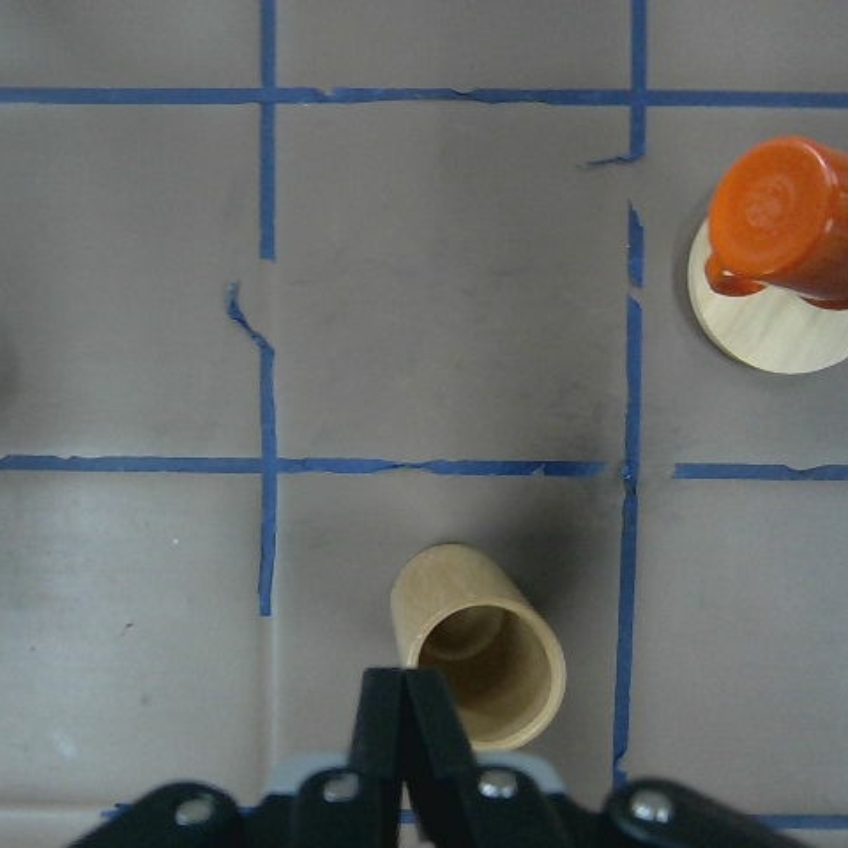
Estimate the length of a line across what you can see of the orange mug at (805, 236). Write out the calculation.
Physical span ≈ 7.0 cm
Edge pixels: (798, 294), (818, 143)
Apparent span = √((818 - 798)² + (294 - 143)²) = 152 px
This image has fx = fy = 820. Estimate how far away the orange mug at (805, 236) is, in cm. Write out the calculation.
Distance from the camera = focal length × physical span / apparent span = 820 × 7.0 / 152 = 37.8 cm
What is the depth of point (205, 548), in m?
0.540
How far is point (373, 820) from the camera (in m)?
0.105
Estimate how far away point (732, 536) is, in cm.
53.4
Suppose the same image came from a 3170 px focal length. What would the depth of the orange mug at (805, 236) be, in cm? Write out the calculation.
Distance from the camera = focal length × physical span / apparent span = 3170 × 7.0 / 152 = 146.0 cm
